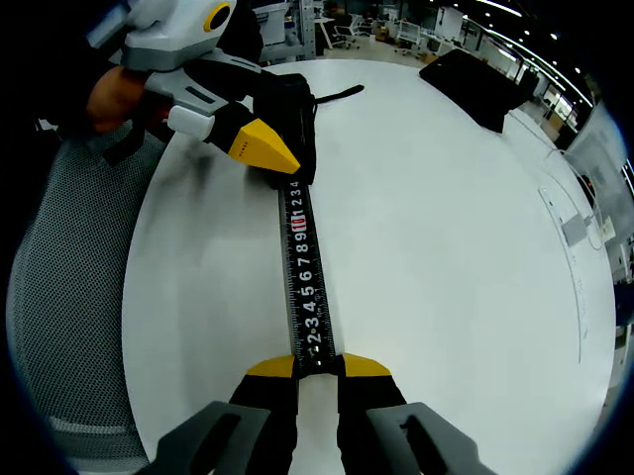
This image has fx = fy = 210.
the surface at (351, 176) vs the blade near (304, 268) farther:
the surface at (351, 176)
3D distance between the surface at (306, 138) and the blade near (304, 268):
10.1 centimetres
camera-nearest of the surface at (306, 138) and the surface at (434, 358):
the surface at (434, 358)
